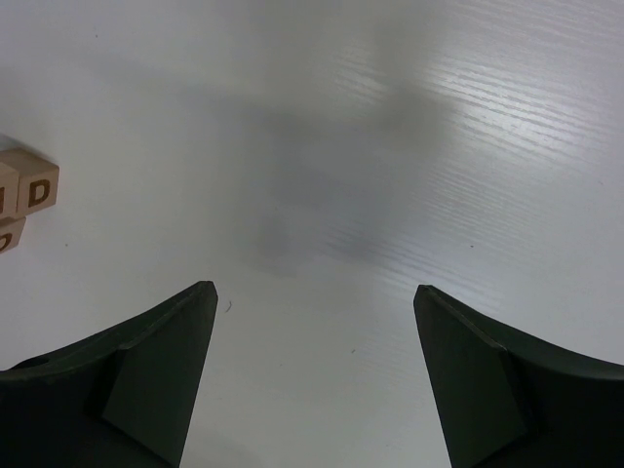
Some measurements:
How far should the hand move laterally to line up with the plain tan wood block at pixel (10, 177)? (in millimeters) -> 173 mm left
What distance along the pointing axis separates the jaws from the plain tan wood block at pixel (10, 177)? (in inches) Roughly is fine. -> 3 in
